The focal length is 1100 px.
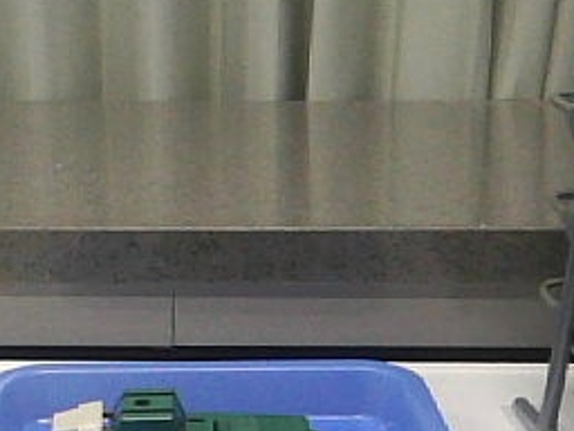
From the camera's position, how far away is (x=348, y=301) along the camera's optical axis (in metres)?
0.754

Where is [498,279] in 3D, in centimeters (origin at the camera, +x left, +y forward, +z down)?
(-14.2, 75.0, 4.3)

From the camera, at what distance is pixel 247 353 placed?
2.507 ft

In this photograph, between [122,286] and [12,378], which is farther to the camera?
[122,286]

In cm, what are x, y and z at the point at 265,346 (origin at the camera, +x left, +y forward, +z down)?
(1.5, 76.4, 9.2)

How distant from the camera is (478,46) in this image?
1.294m

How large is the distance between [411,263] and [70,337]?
24.1 cm

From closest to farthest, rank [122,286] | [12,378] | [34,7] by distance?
[12,378] → [122,286] → [34,7]

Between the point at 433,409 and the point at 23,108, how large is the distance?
776 mm

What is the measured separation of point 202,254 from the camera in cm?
73.9

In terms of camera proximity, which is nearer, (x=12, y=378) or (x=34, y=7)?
(x=12, y=378)

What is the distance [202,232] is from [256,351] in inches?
3.74

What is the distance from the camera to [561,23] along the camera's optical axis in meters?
1.296

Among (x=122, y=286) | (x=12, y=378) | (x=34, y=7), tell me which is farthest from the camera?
(x=34, y=7)

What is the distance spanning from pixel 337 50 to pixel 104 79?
28.1cm

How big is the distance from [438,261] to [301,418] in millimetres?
197

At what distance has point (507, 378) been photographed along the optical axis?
728 mm

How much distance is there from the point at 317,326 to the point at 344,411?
109mm

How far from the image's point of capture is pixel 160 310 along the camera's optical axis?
0.753 metres

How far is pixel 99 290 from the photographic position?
2.447ft

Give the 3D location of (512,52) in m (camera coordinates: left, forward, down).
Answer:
(-0.256, 1.300, -0.184)

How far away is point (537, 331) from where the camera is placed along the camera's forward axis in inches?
30.06

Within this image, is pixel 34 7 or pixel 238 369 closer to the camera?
pixel 238 369
